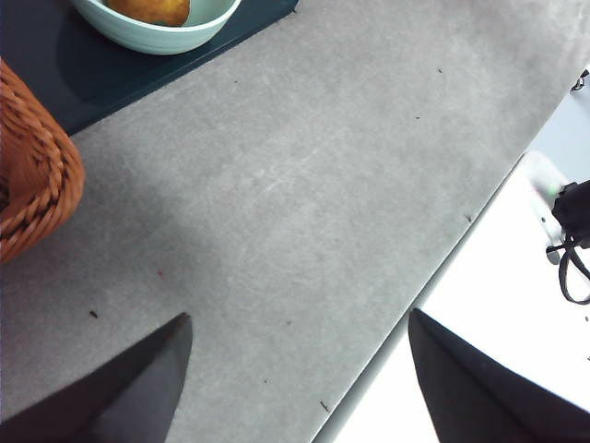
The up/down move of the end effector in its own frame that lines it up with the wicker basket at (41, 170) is 2.3 cm up.
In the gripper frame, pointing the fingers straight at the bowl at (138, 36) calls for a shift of 10.2 cm left and 8.7 cm up.
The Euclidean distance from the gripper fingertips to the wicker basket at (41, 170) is 15.9 cm.
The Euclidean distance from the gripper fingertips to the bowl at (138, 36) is 22.4 cm.
